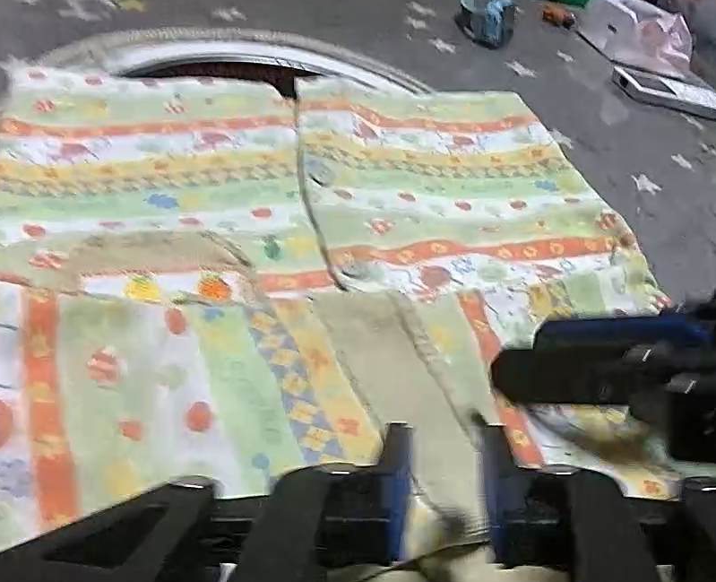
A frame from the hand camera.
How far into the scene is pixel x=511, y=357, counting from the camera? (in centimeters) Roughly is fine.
Somewhere near 20 centimeters.
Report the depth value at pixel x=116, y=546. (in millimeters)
Estimated at 80 millimeters.
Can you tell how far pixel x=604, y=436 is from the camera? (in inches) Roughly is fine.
Estimated at 9 inches.
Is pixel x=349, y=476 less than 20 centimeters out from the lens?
yes
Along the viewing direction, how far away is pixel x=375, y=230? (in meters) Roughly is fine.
0.31 meters, roughly.
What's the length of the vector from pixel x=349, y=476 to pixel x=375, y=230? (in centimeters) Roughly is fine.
I'd say 21 centimeters.
